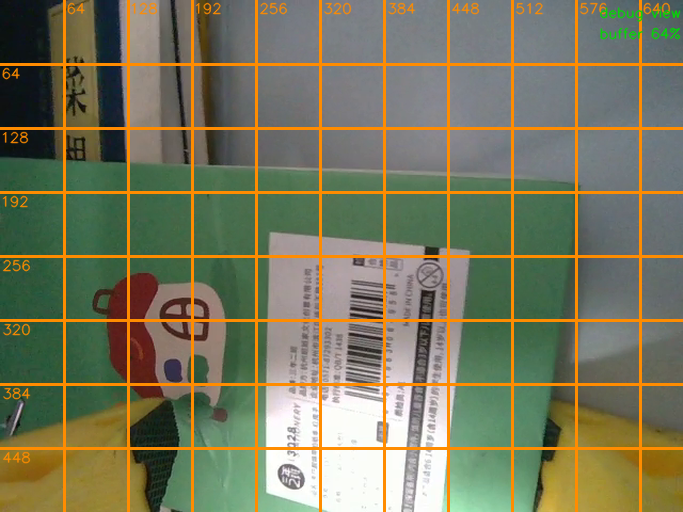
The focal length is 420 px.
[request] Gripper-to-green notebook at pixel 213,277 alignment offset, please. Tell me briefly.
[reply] Just 1.1 inches left and 1.1 inches up.
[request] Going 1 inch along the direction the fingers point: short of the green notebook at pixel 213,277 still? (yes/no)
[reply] No.
